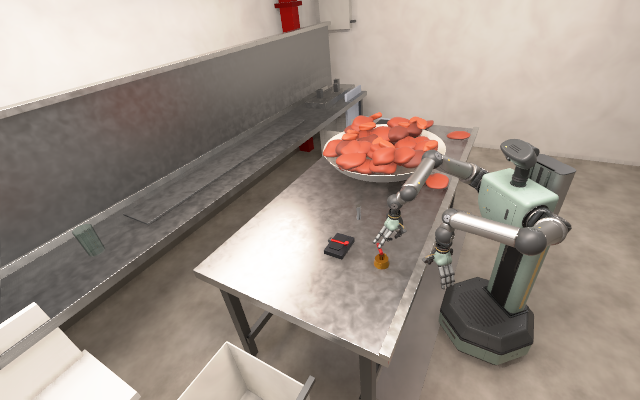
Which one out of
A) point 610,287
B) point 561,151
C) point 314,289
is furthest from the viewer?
point 561,151

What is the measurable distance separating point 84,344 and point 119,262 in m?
1.103

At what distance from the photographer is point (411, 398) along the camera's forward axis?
1.839 meters

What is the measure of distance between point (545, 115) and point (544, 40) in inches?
33.74

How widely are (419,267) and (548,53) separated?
3.457m

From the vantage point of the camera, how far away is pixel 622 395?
175.3 cm

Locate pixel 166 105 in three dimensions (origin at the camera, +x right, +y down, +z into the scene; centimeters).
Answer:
(-120.1, -73.9, 244.7)

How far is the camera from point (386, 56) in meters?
4.364

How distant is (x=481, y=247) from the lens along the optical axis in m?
2.793

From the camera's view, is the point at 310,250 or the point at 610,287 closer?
the point at 310,250

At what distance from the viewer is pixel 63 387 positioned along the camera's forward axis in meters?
1.551

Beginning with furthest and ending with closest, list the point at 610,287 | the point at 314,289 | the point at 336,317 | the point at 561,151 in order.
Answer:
the point at 561,151 > the point at 610,287 > the point at 314,289 > the point at 336,317

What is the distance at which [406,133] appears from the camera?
7.909ft

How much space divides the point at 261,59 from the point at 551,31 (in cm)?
313.3

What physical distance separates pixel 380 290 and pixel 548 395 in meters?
1.278

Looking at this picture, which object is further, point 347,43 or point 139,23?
point 347,43

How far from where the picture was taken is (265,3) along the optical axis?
3.643 m

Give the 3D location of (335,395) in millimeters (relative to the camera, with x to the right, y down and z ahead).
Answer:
(94, 1184, 1894)

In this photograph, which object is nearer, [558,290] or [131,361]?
[131,361]

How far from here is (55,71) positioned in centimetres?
211.3

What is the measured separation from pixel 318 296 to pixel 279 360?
3.070ft

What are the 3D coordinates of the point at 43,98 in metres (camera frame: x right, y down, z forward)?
(-1.554, -0.571, 1.758)

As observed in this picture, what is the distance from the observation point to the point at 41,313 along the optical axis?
1.473 m
